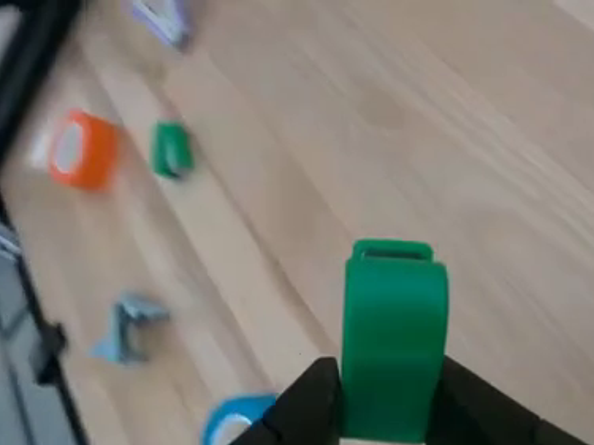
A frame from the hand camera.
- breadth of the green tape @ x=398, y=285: 0.017 meters
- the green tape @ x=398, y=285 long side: 0.037 meters
